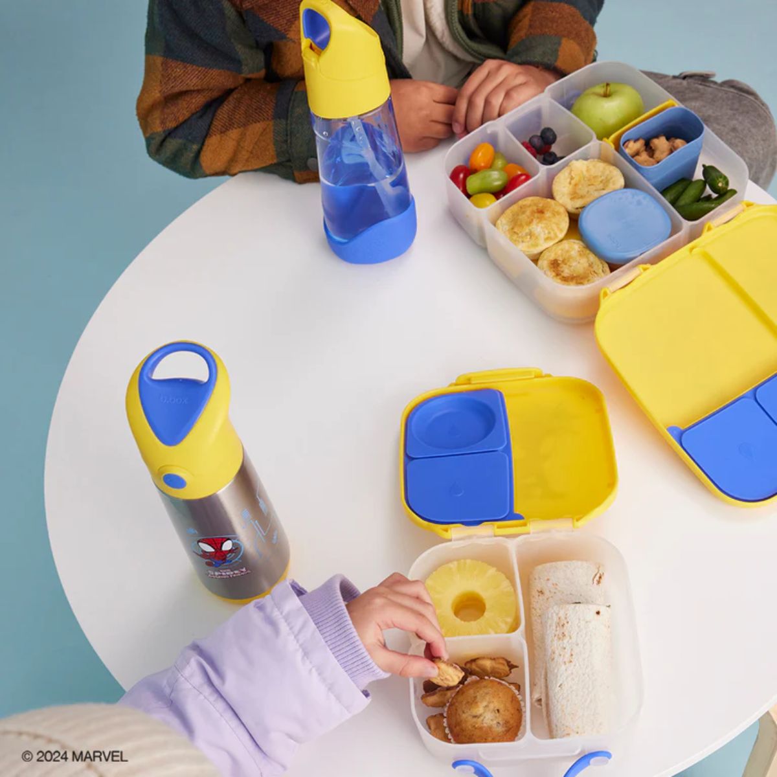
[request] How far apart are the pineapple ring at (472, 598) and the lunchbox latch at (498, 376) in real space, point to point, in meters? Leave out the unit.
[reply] 0.212
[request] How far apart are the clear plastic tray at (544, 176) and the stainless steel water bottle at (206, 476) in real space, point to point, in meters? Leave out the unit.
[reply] 0.489
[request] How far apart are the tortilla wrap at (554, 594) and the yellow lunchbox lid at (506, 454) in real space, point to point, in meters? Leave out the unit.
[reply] 0.135
